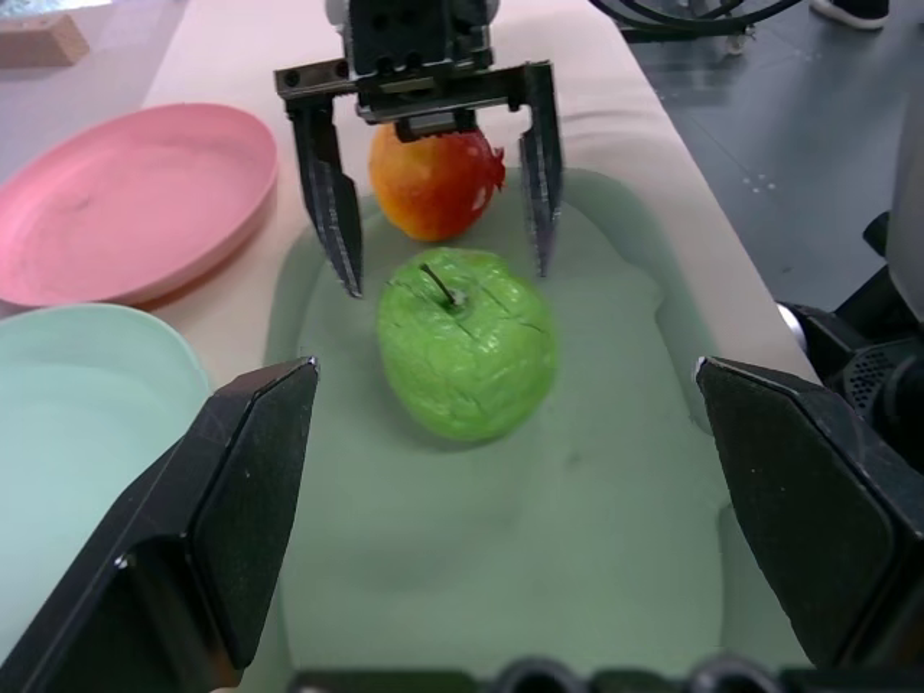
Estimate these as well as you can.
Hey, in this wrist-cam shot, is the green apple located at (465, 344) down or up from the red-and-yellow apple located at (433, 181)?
down

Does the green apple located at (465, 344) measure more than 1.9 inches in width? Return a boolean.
True

